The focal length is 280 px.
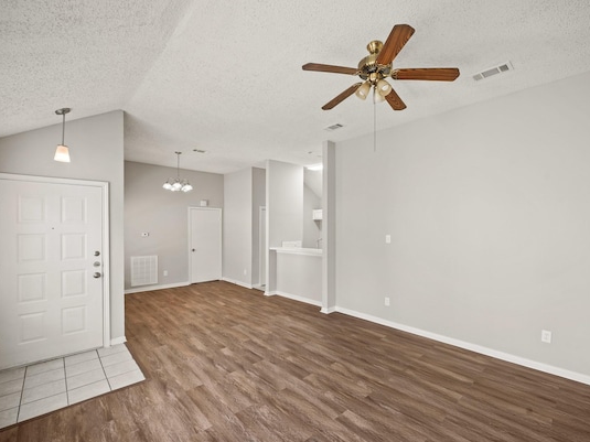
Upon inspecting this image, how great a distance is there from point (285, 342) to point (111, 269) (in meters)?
2.34

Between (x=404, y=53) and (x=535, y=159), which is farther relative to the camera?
(x=535, y=159)

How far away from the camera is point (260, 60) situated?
2.49m

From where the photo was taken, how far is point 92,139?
140 inches

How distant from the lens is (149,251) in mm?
6715

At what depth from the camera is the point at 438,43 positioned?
219 cm

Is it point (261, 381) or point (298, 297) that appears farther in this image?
point (298, 297)

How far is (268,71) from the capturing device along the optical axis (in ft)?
8.75

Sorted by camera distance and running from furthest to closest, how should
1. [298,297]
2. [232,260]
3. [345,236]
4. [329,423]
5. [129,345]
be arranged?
[232,260] > [298,297] > [345,236] > [129,345] > [329,423]

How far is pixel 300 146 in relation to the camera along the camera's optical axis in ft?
16.8

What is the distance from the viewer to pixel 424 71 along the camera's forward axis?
6.41 ft

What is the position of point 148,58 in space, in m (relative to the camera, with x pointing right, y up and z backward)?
(-1.20, 1.34, -2.45)

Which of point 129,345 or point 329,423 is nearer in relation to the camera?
point 329,423

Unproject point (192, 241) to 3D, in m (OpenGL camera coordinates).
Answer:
(-2.57, -0.54, -7.34)

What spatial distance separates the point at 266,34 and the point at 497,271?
3.30m

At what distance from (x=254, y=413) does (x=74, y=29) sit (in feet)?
9.44

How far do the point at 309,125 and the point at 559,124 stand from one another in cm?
282

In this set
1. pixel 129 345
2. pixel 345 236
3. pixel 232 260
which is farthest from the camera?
pixel 232 260

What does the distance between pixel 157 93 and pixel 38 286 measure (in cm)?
247

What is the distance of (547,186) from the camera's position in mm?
2731

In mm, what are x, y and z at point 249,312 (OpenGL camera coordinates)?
(-766, -1588, -4914)

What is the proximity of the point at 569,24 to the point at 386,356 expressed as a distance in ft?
10.9

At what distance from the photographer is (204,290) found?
663 centimetres
